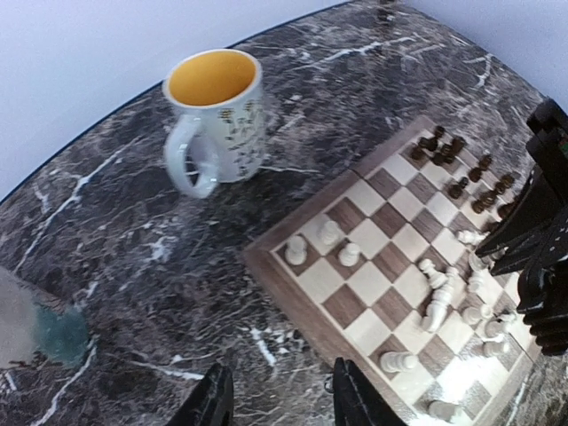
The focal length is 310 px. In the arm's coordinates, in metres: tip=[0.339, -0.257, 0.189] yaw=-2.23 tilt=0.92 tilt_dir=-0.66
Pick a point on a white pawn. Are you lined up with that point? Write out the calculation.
White pawn: pixel (295, 253)
Going straight down, the gripper lands at: (284, 370)
Offset right in the picture ≈ 0.011 m
Offset up in the picture ≈ 0.096 m
Picture right, in the arm's axes = (cos(yaw), sin(yaw)) = (cos(-2.23), sin(-2.23)) = (-0.612, -0.790)
Picture up, in the arm's axes = (-sin(yaw), cos(yaw)) = (0.790, -0.612)
Move = offset right × picture right + offset up × picture up = 0.011 × (-0.612, -0.790) + 0.096 × (0.790, -0.612) = (0.069, -0.067) m
Target = tip + move = (0.339, -0.257) + (0.069, -0.067) = (0.408, -0.324) m
Length of the move = √(0.069² + (-0.067)²) = 0.096 m
Lined up (within 0.02 m)? 0.096 ≥ 0.02, so no
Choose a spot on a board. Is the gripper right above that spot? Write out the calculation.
Board: pixel (358, 312)
Going straight down, the gripper lands at: (284, 370)
Offset right in the picture ≈ 0.064 m
Offset up in the picture ≈ 0.046 m
Picture right, in the arm's axes = (cos(yaw), sin(yaw)) = (cos(-2.23), sin(-2.23)) = (-0.612, -0.790)
Picture up, in the arm's axes = (-sin(yaw), cos(yaw)) = (0.790, -0.612)
Move = offset right × picture right + offset up × picture up = 0.064 × (-0.612, -0.790) + 0.046 × (0.790, -0.612) = (-0.003, -0.079) m
Target = tip + move = (0.339, -0.257) + (-0.003, -0.079) = (0.336, -0.336) m
Length of the move = √((-0.003)² + (-0.079)²) = 0.079 m
Lined up (within 0.02 m)? 0.079 ≥ 0.02, so no
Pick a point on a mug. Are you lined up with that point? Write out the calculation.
Mug: pixel (214, 89)
Going straight down, the gripper lands at: (284, 370)
Offset right in the picture ≈ -0.064 m
Offset up in the picture ≈ 0.256 m
Picture right, in the arm's axes = (cos(yaw), sin(yaw)) = (cos(-2.23), sin(-2.23)) = (-0.612, -0.790)
Picture up, in the arm's axes = (-sin(yaw), cos(yaw)) = (0.790, -0.612)
Move = offset right × picture right + offset up × picture up = -0.064 × (-0.612, -0.790) + 0.256 × (0.790, -0.612) = (0.241, -0.106) m
Target = tip + move = (0.339, -0.257) + (0.241, -0.106) = (0.580, -0.363) m
Length of the move = √(0.241² + (-0.106)²) = 0.263 m
Lined up (within 0.02 m)? 0.263 ≥ 0.02, so no
